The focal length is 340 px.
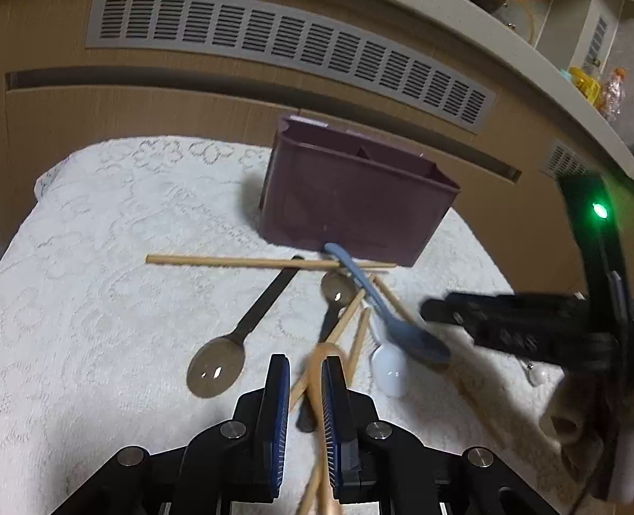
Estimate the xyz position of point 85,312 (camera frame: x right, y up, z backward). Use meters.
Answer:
(-0.166, -0.038, -0.196)

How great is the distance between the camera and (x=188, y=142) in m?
0.40

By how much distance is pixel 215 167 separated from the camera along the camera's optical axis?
39.5 centimetres

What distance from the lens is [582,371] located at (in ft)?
0.40

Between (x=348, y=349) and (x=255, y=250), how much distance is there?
12.4 centimetres

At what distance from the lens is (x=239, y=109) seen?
0.41m

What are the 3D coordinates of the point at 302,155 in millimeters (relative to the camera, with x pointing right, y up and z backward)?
(-12, 85, -268)

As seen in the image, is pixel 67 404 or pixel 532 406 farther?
pixel 532 406

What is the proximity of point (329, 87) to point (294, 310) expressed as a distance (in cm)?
30.6

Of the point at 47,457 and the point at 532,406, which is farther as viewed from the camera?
the point at 532,406

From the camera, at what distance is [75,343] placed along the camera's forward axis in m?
0.18

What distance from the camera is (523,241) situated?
2.232 feet

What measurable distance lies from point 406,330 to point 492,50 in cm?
41.7

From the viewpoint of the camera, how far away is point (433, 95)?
1.425 feet

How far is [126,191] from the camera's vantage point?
0.32 metres

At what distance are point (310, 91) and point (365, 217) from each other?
0.21 m

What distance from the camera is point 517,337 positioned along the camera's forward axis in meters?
0.15

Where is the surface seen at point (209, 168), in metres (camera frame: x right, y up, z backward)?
(-0.132, 0.112, -0.392)

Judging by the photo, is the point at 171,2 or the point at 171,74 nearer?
the point at 171,2

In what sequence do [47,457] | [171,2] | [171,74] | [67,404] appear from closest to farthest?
[47,457] → [67,404] → [171,2] → [171,74]

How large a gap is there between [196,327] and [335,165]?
6.73 inches

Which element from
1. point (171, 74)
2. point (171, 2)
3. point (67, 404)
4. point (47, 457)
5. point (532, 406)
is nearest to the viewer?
point (47, 457)

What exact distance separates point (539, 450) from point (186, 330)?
32.1cm
